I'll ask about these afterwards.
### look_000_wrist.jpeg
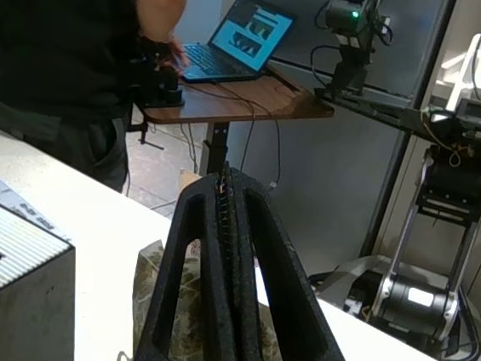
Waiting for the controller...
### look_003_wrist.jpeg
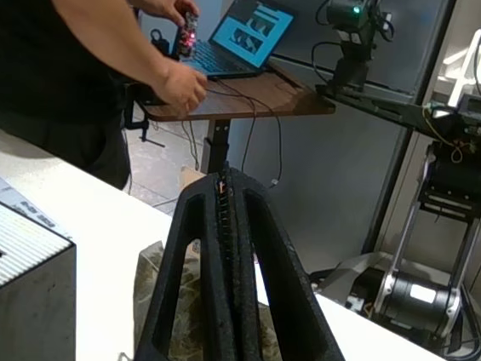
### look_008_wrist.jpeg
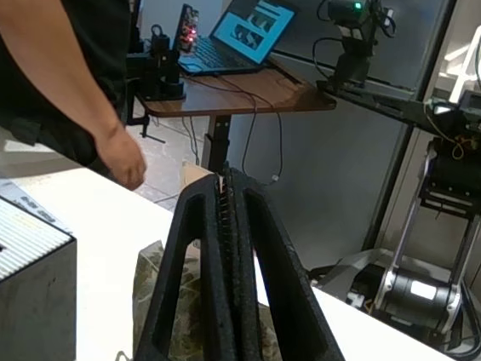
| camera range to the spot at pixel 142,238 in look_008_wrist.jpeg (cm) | 75.8 |
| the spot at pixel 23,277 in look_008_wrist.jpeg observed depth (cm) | 43.6 |
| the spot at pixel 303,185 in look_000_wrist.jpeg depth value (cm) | 187.2 |
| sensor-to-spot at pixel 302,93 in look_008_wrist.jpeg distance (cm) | 150.1 |
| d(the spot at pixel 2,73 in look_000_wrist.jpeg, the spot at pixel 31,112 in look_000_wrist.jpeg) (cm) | 9.5 |
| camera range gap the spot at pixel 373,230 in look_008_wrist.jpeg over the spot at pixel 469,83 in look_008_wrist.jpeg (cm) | 41.5 |
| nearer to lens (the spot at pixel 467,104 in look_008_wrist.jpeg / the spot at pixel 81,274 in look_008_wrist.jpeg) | spot at pixel 81,274 in look_008_wrist.jpeg |
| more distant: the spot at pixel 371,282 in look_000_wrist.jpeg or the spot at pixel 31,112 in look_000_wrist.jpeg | spot at pixel 371,282 in look_000_wrist.jpeg |
